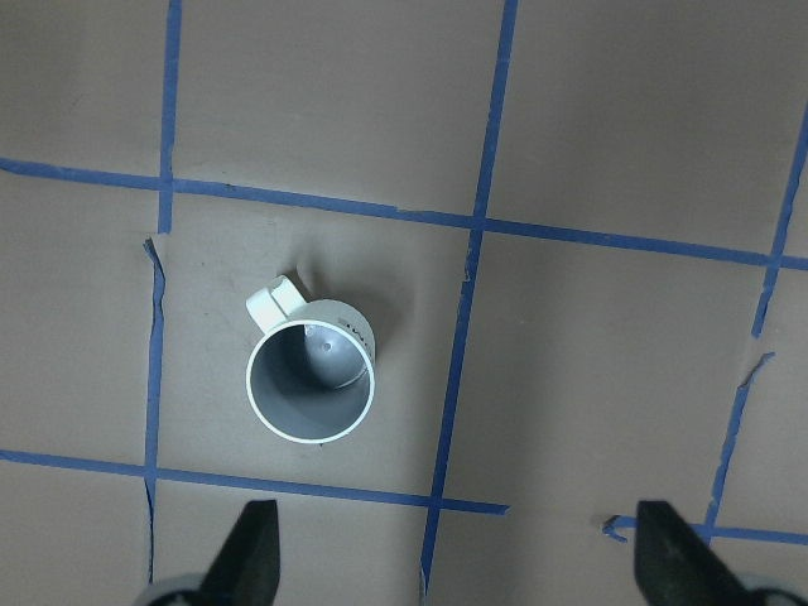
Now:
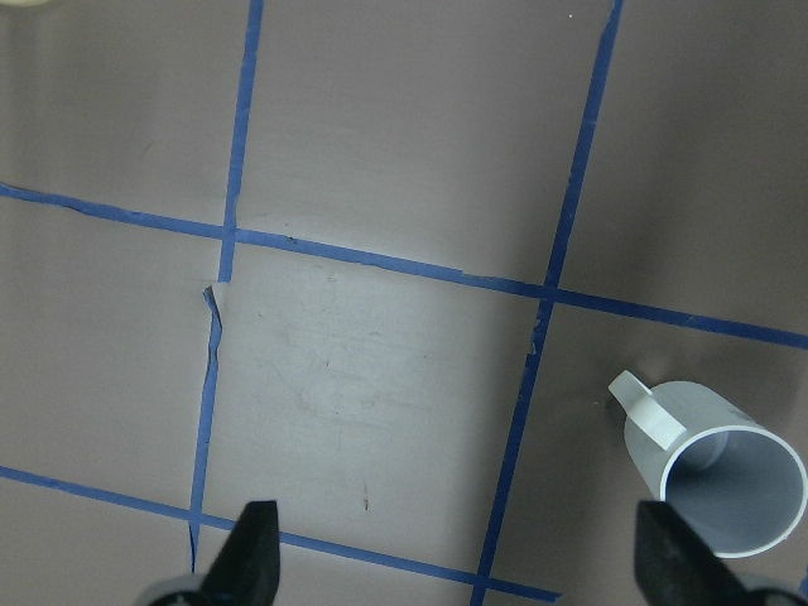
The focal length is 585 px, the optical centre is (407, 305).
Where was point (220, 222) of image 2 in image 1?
[156, 173]
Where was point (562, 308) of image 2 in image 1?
[491, 236]
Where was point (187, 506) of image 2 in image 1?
[141, 463]
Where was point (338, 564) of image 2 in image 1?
[298, 503]
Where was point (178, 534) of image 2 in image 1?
[135, 492]
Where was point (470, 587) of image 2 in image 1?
[425, 509]
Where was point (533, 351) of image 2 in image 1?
[467, 278]
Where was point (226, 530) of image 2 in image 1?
[183, 482]
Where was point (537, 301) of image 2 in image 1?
[467, 231]
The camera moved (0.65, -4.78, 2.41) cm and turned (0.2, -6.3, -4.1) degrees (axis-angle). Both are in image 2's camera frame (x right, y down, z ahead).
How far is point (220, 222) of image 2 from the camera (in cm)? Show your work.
In image 1: (156, 173)
Lens distortion: small
With the camera's turn undone = (156, 173) rotated by (-0.2, 6.3, 4.1) degrees = (239, 166)
Disparity in y = 166 - 222 = -56 px
Pixels from centre = 166 - 305 = -139 px
Depth = (focal length * move down - pixels from centre * move ahead) / disparity = (585 * (-4.78) - (-139) * 2.41) / (-56) = (-2796.3 - (-334.99)) / (-56) = -2461.31 / (-56) = 44.0 cm
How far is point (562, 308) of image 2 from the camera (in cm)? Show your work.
In image 1: (491, 236)
Lens distortion: small
With the camera's turn undone = (491, 236) rotated by (-0.2, 6.3, 4.1) degrees = (563, 245)
Disparity in y = 245 - 308 = -63 px
Pixels from centre = 245 - 305 = -60 px
Depth = (focal length * move down - pixels from centre * move ahead) / disparity = (585 * (-4.78) - (-60) * 2.41) / (-63) = (-2796.3 - (-144.6)) / (-63) = -2651.7 / (-63) = 42.1 cm
